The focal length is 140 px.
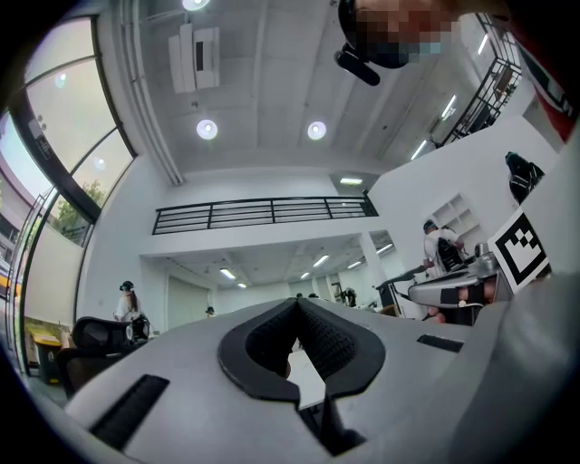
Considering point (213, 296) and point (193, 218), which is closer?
point (193, 218)

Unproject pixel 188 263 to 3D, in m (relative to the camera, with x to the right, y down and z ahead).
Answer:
(-3.103, 0.968, 3.445)

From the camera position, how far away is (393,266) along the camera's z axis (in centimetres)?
557.0

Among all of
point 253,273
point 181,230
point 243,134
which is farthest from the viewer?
point 253,273

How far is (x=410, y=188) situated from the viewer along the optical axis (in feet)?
8.470

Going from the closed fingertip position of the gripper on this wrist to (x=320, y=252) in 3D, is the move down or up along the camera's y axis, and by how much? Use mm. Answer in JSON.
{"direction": "down", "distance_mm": 677}

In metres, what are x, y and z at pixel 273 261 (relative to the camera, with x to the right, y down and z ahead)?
(-0.637, 0.982, 4.287)

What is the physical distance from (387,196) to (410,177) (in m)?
0.841

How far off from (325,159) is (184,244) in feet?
16.356

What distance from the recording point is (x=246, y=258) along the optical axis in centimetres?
372.4

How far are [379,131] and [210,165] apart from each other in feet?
21.378

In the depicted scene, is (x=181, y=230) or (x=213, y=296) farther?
(x=213, y=296)

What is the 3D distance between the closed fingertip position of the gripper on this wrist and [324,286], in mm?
8759

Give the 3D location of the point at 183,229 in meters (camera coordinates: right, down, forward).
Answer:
(-2.574, -0.026, 2.712)

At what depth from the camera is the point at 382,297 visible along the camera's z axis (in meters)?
2.104

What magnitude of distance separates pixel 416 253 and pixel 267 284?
21.803 ft

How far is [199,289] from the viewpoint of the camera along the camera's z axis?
15.822 ft

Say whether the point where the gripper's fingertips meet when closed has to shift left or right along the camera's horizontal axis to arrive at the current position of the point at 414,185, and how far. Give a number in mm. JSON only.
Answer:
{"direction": "right", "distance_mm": 2817}

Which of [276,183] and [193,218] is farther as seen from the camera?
[276,183]

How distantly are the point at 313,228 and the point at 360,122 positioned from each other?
4.675 m

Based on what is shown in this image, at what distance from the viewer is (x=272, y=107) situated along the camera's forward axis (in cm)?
323.9

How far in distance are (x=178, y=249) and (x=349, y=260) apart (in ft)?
22.639

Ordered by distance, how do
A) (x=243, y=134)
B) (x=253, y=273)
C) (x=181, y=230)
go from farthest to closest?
(x=253, y=273) > (x=243, y=134) > (x=181, y=230)

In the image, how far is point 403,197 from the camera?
2.810 metres

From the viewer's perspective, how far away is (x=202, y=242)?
2423mm

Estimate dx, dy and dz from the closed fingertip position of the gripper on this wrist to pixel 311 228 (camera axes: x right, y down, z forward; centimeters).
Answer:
(39.1, -9.8, 286.9)

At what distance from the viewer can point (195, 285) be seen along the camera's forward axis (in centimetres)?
449.8
